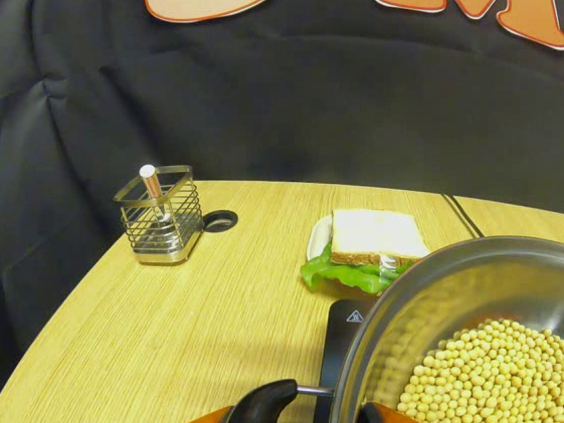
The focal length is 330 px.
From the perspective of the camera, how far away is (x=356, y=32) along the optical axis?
0.422 meters

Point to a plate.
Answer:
(319,237)

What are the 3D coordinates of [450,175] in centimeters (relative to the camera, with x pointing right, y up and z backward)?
(28.8, 8.3, -50.1)

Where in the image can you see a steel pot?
(536, 282)

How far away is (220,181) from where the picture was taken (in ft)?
2.057

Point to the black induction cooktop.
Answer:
(345, 327)

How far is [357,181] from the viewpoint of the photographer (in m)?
0.564

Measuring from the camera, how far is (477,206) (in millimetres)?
490

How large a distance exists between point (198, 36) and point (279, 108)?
8.45 inches

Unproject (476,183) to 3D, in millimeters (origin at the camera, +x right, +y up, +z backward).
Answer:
(335, 71, -491)

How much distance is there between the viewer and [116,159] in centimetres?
65.6

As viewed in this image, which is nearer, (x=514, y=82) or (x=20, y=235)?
(x=514, y=82)

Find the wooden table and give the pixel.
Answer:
(135, 347)

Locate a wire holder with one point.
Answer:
(162,212)

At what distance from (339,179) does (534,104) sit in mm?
392

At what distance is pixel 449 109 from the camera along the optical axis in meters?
0.445

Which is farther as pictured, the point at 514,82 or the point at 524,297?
the point at 514,82

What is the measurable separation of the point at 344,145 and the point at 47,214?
0.655 metres

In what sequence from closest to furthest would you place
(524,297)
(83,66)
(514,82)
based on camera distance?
1. (524,297)
2. (514,82)
3. (83,66)

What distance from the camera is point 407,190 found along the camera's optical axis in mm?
540

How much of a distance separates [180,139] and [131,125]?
12.3 cm

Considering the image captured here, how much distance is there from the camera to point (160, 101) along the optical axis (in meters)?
0.567
